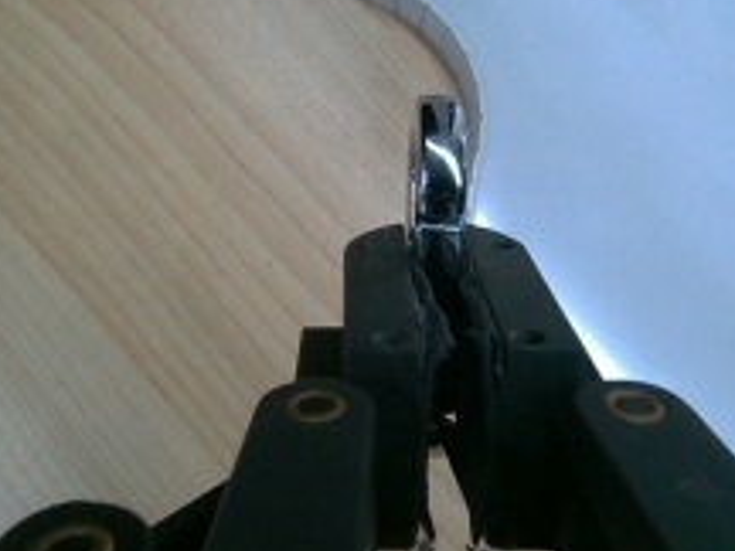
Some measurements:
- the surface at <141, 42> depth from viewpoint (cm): 24.1
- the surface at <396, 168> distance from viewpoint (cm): 23.3
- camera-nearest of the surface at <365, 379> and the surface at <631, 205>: surface at <365, 379>
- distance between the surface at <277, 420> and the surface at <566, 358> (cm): 3.1
